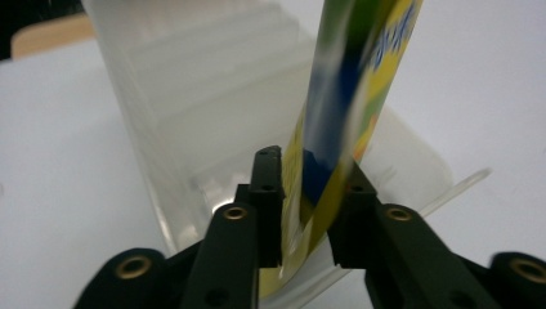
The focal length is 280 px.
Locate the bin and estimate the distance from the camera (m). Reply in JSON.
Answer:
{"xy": [193, 116], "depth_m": 0.238}

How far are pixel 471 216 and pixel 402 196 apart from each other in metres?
0.048

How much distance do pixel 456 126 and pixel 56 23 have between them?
476 mm

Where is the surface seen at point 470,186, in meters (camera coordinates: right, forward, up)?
(0.148, 0.208, -0.023)

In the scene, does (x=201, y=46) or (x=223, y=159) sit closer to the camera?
(x=223, y=159)

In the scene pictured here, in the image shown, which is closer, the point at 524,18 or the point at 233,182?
the point at 233,182

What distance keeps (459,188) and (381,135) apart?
68mm

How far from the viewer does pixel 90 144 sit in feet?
0.766

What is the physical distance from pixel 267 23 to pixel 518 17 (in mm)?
294

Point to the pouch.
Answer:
(348, 103)

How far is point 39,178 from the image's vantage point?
8.50 inches

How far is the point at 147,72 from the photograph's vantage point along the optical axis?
0.246 metres

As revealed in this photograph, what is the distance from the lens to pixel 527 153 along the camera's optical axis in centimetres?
22.3

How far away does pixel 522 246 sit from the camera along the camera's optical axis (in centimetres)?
18.4

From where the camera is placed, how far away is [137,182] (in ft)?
0.703

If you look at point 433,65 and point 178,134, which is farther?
point 433,65

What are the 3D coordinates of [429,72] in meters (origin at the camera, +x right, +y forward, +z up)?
(0.155, 0.276, 0.082)

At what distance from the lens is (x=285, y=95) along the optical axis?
0.847ft

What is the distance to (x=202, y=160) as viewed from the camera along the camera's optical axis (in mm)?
217
